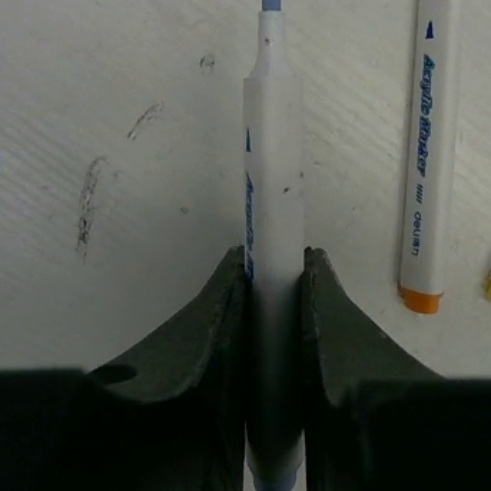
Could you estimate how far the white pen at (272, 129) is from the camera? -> about 0.112 m
